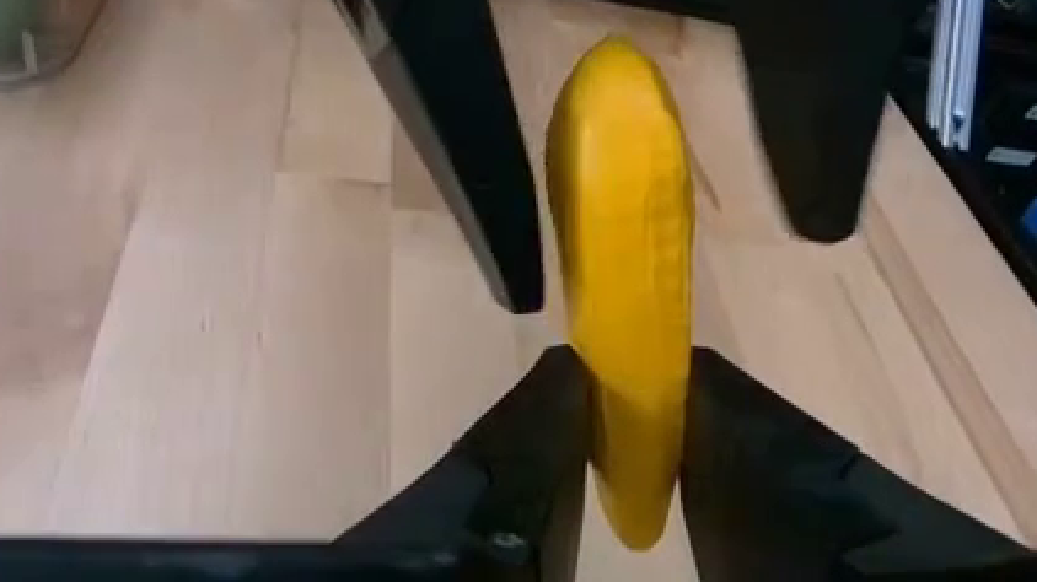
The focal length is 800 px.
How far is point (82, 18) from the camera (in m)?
0.35
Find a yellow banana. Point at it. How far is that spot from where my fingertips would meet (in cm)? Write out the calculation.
Where the fingertips would meet: pixel (634, 371), depth: about 11.0 cm
Yellow banana: pixel (622, 273), depth: about 9.6 cm
Ahead = object depth - fingertip depth = 9.6 - 11.0 = -1.4 cm
Right of the fingertips: about -0.3 cm
Down from the fingertips: about -1.4 cm
Straight-line distance = sqrt(ahead^2 + right^2 + down^2) = sqrt((-1.4)^2 + (-0.3)^2 + (-1.4)^2) = 2.0 cm
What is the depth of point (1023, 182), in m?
0.67
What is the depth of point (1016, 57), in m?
0.59
